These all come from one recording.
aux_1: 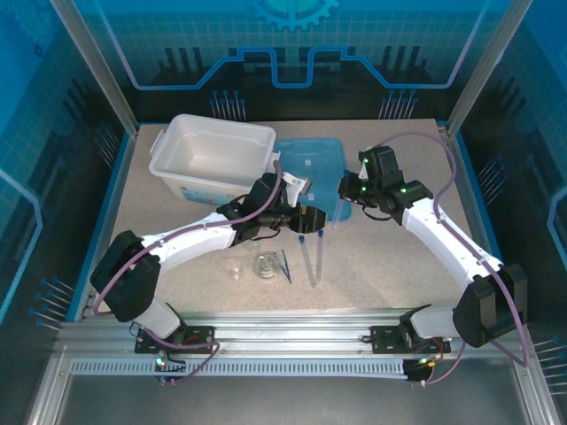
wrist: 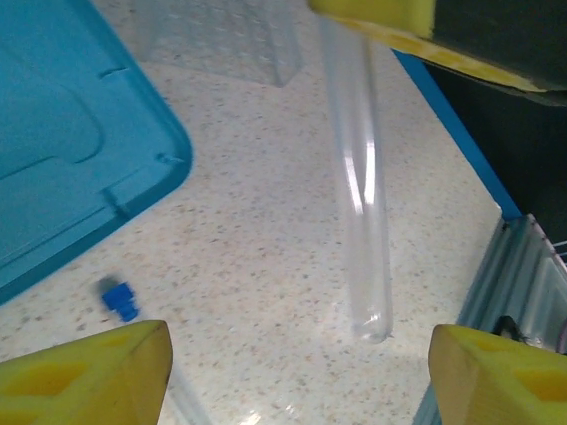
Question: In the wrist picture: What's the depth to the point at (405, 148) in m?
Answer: ~0.452 m

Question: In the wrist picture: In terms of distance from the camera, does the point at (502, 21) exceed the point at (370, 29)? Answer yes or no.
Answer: No

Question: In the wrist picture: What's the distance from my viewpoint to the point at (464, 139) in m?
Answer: ~0.565 m

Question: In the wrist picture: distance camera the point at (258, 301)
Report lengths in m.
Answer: ~0.281 m

